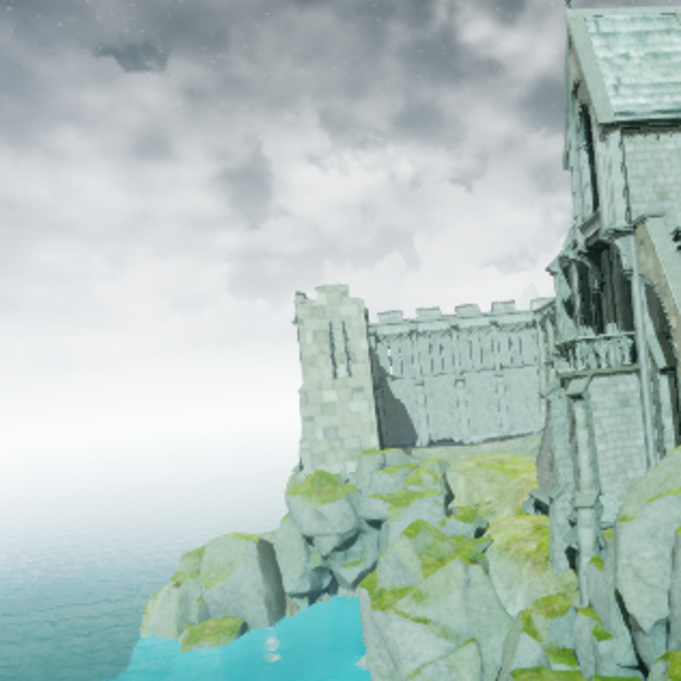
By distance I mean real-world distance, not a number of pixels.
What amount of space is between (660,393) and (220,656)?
29908 mm

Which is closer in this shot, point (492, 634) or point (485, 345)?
point (492, 634)

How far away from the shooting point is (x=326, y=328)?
50608mm

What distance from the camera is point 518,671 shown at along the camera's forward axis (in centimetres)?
2384

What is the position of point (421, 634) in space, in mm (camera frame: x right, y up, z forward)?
(3313, -12040, 26875)

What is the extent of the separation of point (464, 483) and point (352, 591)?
36.6ft

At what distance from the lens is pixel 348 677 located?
33.4 metres

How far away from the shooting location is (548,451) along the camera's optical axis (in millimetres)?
33922

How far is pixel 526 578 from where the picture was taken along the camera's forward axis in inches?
1138

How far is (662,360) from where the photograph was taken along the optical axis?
2490 cm

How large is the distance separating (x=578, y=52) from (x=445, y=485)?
27272 millimetres

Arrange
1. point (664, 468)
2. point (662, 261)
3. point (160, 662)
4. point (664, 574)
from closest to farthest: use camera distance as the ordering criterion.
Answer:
point (664, 574) < point (664, 468) < point (662, 261) < point (160, 662)

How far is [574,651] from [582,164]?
2053 cm

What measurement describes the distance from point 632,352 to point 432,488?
19.6m

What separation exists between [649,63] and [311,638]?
3602cm

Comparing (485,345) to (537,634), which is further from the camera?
(485,345)

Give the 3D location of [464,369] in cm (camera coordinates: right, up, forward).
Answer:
(1161, -279, 6244)

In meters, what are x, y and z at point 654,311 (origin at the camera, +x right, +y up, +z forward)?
(12.52, 1.19, 25.93)

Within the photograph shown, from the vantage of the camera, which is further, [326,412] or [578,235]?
[326,412]

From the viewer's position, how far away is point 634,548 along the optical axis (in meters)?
20.5

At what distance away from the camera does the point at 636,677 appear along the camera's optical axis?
21093 mm

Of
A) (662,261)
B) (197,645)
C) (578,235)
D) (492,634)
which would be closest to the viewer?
(662,261)

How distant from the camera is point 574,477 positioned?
93.4ft
